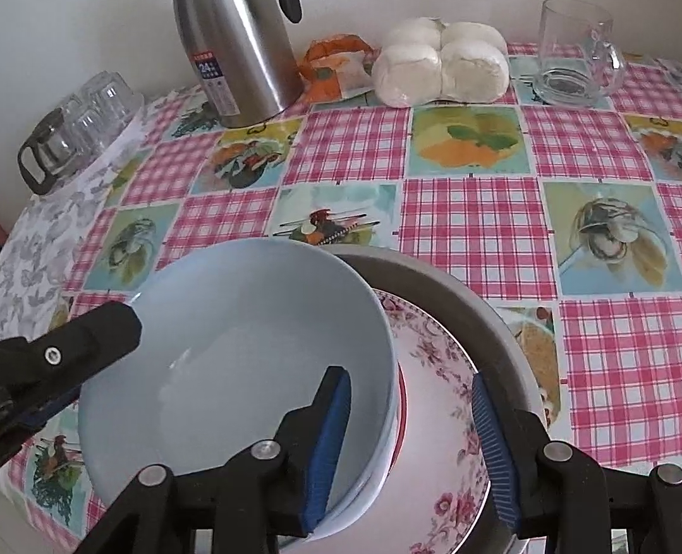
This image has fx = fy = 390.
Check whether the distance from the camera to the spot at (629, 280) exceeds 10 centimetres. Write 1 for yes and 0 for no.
1
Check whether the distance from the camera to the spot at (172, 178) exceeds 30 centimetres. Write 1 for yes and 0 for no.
1
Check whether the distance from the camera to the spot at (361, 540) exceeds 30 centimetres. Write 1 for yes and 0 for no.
0
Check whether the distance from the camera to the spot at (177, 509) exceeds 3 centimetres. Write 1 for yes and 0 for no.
1
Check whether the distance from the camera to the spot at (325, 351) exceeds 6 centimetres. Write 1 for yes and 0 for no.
1
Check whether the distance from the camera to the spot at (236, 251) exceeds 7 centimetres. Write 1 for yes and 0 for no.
1
